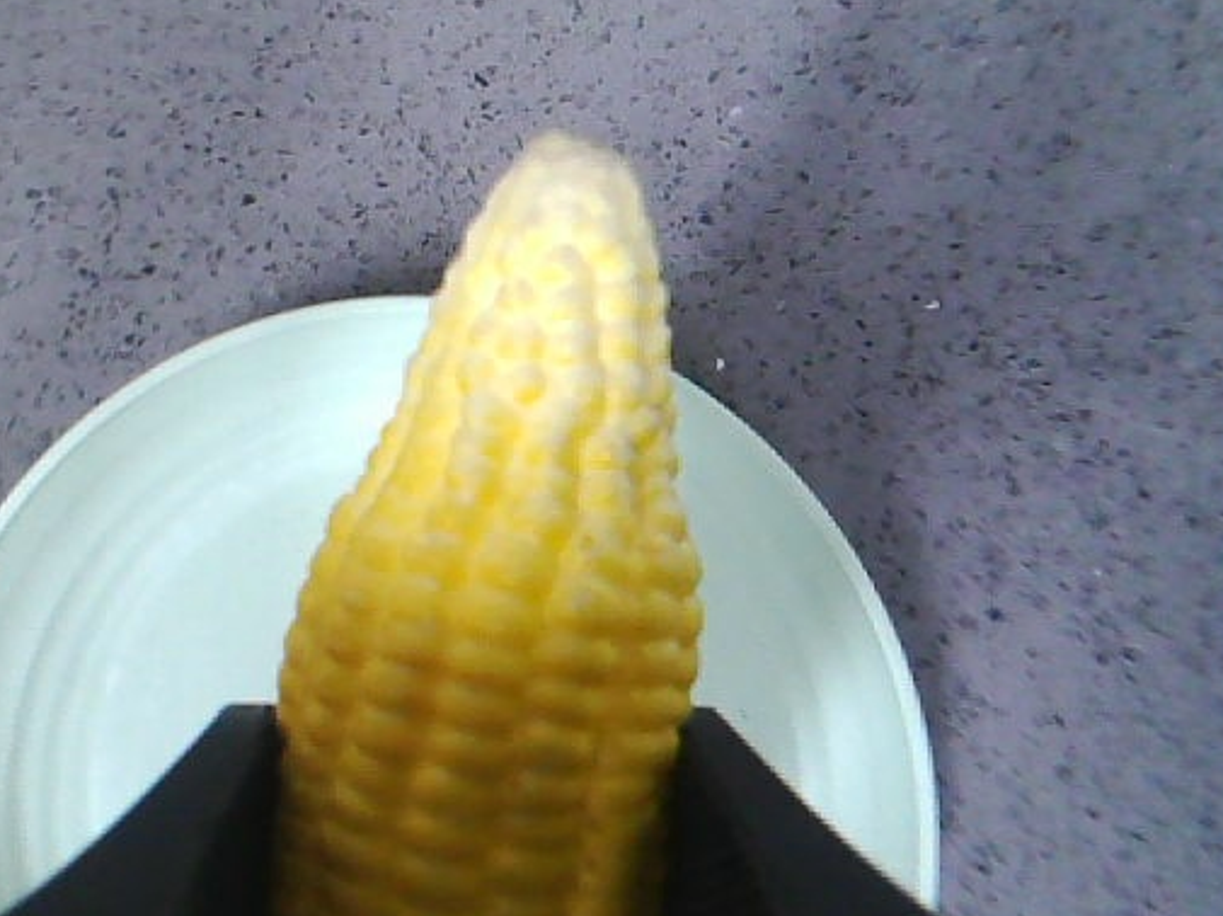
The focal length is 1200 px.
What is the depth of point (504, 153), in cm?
26.3
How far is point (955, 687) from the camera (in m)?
0.247
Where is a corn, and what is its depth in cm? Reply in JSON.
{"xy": [487, 672], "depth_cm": 9.7}
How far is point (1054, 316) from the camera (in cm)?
25.4
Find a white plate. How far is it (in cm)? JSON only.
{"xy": [117, 607], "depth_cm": 24.8}
